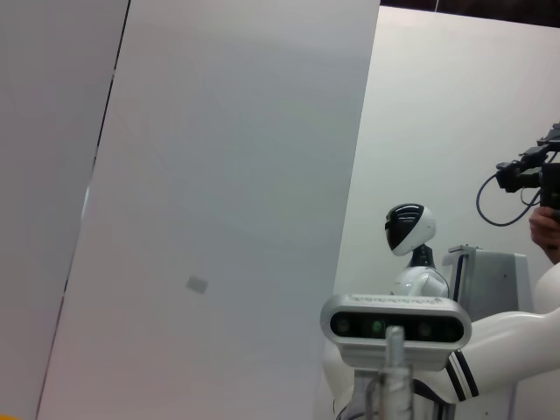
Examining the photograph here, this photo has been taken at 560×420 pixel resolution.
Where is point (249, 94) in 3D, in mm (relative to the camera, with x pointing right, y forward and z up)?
(-38, 827, 182)

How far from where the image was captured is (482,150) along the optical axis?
2691 mm

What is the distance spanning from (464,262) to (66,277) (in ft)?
4.985

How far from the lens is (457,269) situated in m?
1.971

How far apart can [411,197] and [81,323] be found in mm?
2110

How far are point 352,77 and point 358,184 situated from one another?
6.146 ft

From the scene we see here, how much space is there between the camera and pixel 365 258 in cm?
261.7

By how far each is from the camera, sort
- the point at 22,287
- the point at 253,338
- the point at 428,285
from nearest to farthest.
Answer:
1. the point at 22,287
2. the point at 253,338
3. the point at 428,285

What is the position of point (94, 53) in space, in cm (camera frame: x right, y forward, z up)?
(-26.5, 79.5, 23.5)

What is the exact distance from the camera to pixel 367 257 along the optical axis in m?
2.617

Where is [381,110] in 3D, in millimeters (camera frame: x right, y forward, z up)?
(544, 2721, 519)

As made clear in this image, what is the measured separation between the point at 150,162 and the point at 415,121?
2131 mm

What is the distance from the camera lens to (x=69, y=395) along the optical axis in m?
0.788

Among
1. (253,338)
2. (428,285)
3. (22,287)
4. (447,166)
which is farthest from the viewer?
(447,166)

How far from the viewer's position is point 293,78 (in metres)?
0.827

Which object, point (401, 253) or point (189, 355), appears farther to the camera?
point (401, 253)

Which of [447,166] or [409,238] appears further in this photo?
[447,166]

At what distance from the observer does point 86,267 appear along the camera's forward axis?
2.655ft

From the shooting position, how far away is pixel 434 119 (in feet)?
8.910

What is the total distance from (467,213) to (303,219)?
2.057m

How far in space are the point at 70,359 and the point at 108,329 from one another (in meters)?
0.069

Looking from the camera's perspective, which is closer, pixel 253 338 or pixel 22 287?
pixel 22 287

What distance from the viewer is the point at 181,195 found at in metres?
0.815
